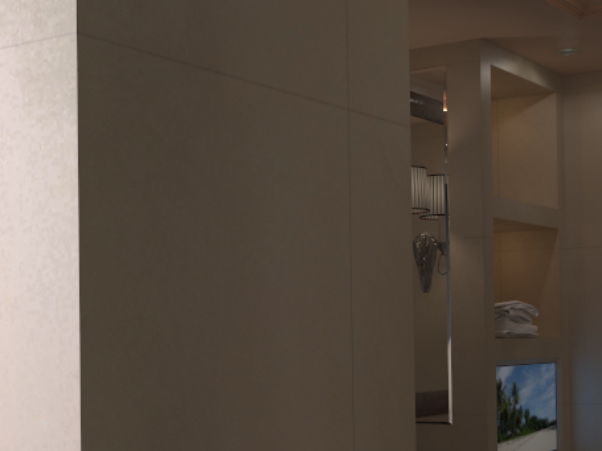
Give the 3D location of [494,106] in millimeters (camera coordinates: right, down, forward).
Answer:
(818, -504, 4967)

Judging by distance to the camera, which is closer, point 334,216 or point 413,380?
point 334,216

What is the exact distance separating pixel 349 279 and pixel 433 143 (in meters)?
2.48

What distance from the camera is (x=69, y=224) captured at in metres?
1.45

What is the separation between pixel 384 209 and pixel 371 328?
0.21 m

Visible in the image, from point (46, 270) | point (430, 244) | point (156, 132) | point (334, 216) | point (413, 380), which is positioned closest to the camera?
point (46, 270)

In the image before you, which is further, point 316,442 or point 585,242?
point 585,242

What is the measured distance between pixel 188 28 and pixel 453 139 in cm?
275

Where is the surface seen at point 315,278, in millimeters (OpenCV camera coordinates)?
(23, 83, 1843)

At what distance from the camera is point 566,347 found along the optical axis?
15.6ft

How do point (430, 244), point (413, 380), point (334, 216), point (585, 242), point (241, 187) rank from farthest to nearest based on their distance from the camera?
point (585, 242)
point (430, 244)
point (413, 380)
point (334, 216)
point (241, 187)

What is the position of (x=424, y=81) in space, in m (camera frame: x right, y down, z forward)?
(0.46, -0.53, 4.38)

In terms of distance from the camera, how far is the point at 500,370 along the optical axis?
4279mm

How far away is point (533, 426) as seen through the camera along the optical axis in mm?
4488

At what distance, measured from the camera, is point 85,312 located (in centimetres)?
144

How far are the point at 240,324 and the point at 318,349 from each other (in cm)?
20

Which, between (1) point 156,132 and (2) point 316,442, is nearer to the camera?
(1) point 156,132

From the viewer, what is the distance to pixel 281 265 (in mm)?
1771

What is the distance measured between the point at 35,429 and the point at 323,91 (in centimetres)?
73

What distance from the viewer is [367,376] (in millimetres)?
1946

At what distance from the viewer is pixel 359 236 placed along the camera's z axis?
195 cm

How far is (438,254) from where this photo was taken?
429 centimetres

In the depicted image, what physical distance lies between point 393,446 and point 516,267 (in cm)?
295
